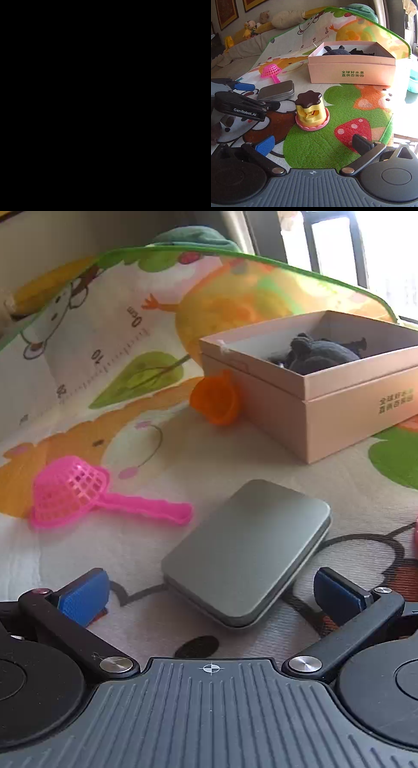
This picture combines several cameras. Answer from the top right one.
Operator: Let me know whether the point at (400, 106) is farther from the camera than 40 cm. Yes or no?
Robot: No
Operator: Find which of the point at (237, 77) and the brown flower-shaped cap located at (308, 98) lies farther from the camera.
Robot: The point at (237, 77)
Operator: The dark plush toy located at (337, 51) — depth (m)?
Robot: 0.253 m
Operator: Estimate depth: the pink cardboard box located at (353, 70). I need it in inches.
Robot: 9.3 in
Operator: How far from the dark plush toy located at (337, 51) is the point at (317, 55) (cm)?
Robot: 7.5 cm
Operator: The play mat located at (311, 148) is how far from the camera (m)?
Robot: 0.150 m
